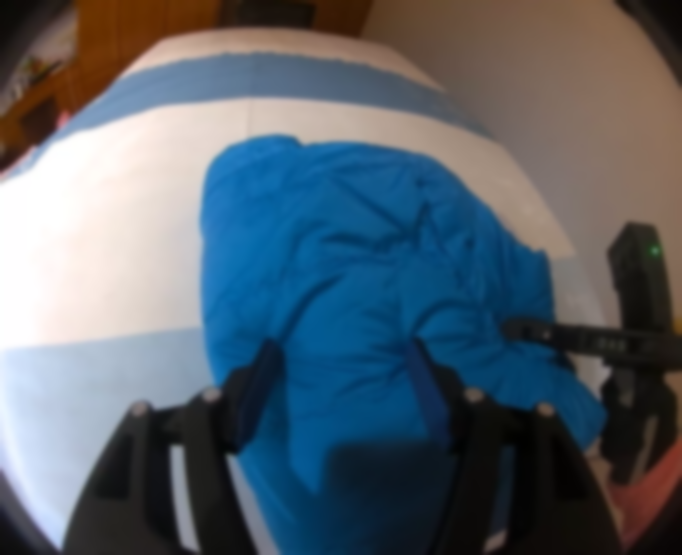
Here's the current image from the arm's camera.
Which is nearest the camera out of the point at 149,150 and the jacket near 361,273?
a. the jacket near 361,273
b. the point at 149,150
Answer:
a. the jacket near 361,273
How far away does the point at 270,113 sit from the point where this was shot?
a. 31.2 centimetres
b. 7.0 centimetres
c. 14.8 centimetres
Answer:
a. 31.2 centimetres
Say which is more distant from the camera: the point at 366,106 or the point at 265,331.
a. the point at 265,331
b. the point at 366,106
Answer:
b. the point at 366,106
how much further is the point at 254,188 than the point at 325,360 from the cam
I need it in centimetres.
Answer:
2.7 centimetres
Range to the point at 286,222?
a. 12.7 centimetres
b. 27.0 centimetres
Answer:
a. 12.7 centimetres
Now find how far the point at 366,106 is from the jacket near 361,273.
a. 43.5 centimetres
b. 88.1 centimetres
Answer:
a. 43.5 centimetres
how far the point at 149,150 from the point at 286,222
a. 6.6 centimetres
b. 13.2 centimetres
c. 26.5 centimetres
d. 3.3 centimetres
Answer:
c. 26.5 centimetres
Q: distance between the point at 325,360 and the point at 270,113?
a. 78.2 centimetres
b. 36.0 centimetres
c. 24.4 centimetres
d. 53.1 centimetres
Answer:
b. 36.0 centimetres
